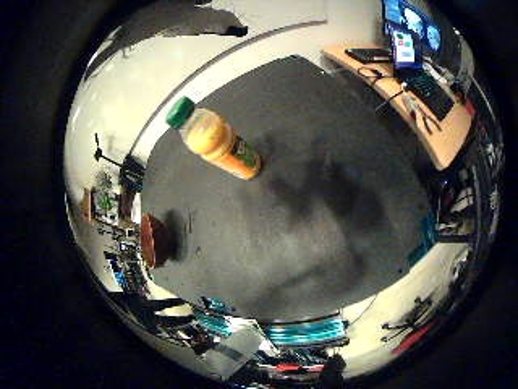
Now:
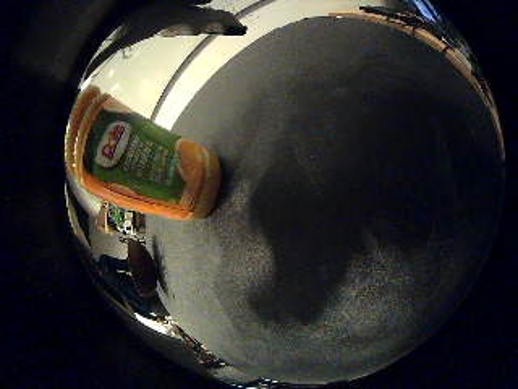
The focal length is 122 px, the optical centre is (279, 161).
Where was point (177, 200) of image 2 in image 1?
[251, 167]
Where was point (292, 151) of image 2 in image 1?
[286, 155]
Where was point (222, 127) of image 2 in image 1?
[252, 140]
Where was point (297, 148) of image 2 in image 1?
[288, 154]
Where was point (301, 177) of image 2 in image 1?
[289, 162]
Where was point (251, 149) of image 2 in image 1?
[271, 153]
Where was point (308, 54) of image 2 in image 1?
[296, 110]
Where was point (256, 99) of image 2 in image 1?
[271, 131]
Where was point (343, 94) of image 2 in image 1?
[304, 138]
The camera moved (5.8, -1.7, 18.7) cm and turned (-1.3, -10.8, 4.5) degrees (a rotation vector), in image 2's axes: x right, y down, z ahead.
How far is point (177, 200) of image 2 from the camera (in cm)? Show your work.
In image 1: (251, 167)
Lens distortion: too large to triangulate
Depth ≈ 6.3 cm
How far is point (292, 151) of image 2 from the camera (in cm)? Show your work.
In image 1: (286, 155)
Lens distortion: small
Corrected for the turn = (286, 155) rotated by (1.3, 10.8, -4.5) degrees = (309, 151)
Disparity in x = 309 − 292 = 17 px
Pixels from centre = 309 − 279 = 30 px
Depth = (focal length × move right − pixels from centre × move ahead) ÷ disparity = (122 × 5.8 − 30 × 18.7) ÷ 17 = (707.6 − 561) ÷ 17 = 146.6 ÷ 17 = 8.6 cm
